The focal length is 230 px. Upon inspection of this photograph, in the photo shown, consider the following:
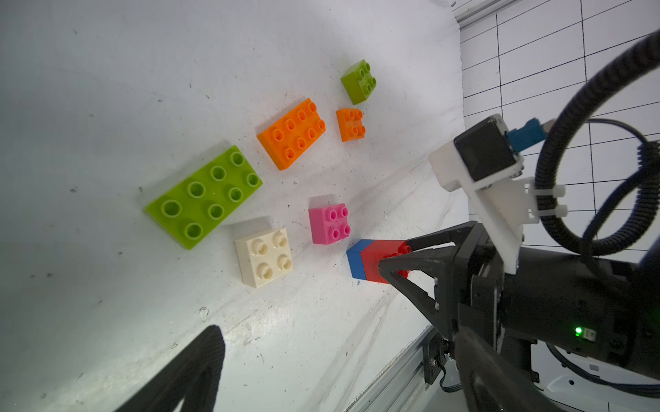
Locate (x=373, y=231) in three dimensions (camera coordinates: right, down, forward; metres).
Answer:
(0.041, 0.030, 0.296)

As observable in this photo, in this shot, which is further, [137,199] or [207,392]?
[137,199]

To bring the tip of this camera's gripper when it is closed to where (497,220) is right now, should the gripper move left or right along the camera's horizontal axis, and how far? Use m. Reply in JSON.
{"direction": "right", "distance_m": 0.103}

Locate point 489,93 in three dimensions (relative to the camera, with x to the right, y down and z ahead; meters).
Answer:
(0.425, -0.307, 0.668)

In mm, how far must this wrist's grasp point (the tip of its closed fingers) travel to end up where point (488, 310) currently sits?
99

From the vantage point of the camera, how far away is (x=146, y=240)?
12.6 cm

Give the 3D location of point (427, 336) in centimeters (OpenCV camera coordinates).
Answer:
(15.3, 21.6, 41.2)

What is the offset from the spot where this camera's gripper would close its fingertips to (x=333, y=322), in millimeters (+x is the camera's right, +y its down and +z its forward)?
(-8, 59, 139)

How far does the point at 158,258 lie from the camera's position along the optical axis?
0.427 feet

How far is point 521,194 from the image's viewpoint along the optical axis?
147 mm

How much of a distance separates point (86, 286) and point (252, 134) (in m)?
0.122

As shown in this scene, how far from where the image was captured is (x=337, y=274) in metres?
0.243

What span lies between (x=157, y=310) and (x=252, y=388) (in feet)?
0.289

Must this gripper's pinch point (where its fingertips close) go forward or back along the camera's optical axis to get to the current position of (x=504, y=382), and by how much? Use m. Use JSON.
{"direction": "back", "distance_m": 0.027}

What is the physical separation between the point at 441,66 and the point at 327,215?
515mm

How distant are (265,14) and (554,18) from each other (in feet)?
2.520

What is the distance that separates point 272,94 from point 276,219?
97 millimetres

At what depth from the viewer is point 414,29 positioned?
16.61 inches

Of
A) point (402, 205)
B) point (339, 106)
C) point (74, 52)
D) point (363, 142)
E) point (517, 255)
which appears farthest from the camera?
point (402, 205)

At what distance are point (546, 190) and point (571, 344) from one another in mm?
86

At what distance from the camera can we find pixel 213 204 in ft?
0.457

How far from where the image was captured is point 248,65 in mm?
175

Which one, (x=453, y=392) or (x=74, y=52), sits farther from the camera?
(x=453, y=392)

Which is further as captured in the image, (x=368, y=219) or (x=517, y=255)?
(x=368, y=219)

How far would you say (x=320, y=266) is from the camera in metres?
0.225

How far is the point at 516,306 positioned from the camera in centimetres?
15.0

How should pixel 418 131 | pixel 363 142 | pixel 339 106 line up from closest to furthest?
pixel 339 106
pixel 363 142
pixel 418 131
